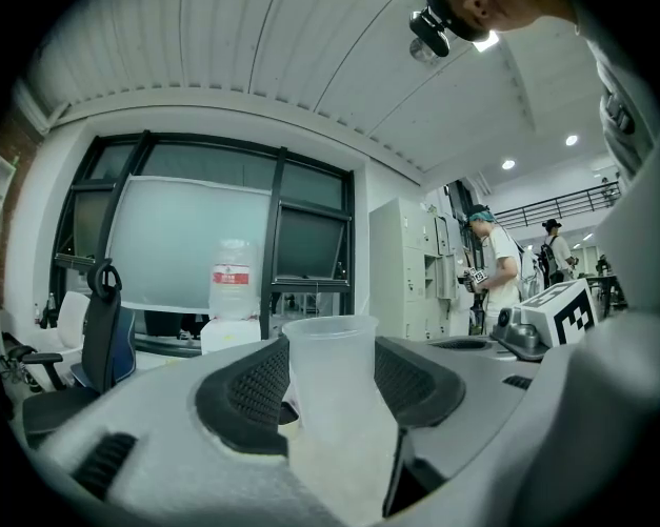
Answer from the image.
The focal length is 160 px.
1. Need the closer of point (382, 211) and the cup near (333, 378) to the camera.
The cup near (333, 378).
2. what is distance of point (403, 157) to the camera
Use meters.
1.916 meters.
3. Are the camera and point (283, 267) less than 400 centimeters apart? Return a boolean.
True
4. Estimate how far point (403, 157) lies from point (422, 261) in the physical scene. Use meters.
1.666 meters.
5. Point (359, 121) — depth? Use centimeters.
143.8 centimeters.
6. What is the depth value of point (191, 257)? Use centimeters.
115.0 centimeters.
